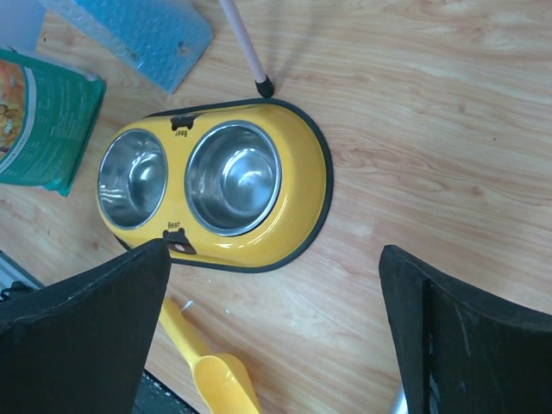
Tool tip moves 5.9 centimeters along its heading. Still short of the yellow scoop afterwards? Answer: No
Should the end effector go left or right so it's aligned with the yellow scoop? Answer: left
